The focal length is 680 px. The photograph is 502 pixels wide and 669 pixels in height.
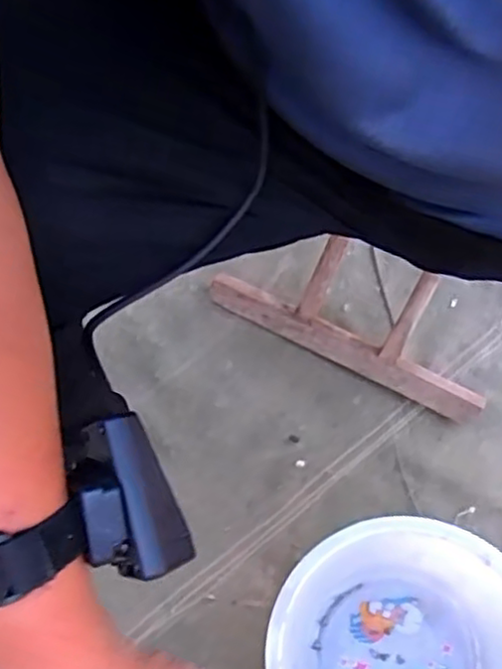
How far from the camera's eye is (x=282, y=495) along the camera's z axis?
0.706 metres

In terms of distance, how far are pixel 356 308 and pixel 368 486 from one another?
0.667ft

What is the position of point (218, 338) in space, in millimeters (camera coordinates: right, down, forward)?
(-37, 6, 755)

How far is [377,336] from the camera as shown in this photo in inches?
30.77

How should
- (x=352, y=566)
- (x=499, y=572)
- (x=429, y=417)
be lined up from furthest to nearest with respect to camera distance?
(x=429, y=417), (x=352, y=566), (x=499, y=572)

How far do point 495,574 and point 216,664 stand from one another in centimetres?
27.4

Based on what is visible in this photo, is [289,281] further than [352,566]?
Yes

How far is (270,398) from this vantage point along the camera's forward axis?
74.1 cm

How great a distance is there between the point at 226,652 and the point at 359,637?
13.3cm

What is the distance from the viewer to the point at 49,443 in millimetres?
248

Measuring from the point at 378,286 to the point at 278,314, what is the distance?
118 mm

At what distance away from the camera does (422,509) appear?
711 millimetres

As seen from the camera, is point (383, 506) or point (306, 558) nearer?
point (306, 558)

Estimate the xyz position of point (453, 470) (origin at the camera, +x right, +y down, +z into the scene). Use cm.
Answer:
(21.5, 14.6, 73.0)

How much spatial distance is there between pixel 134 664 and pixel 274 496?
44.9 cm

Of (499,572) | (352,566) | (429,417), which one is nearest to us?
(499,572)

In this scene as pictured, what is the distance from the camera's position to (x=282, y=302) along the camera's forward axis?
0.782 metres

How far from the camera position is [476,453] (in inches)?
29.32

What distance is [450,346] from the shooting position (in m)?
0.791

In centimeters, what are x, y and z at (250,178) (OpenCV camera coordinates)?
(-0.1, -7.9, 36.4)

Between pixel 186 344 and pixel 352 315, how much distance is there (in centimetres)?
19.2

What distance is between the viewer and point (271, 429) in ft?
2.393

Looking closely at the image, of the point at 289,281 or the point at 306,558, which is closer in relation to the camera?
the point at 306,558
